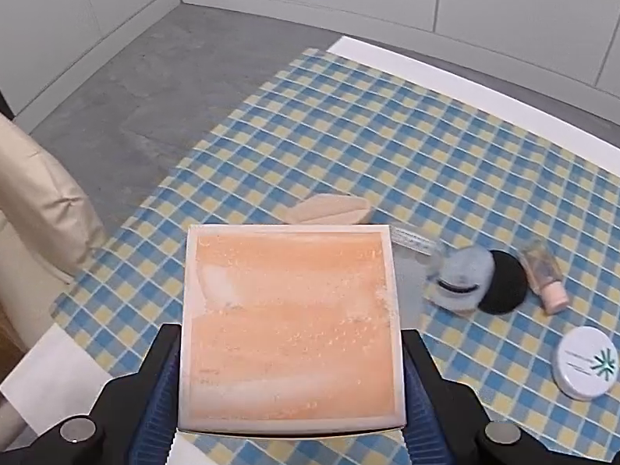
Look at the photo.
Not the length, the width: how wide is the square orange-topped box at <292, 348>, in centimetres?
5
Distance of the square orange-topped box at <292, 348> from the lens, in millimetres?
101
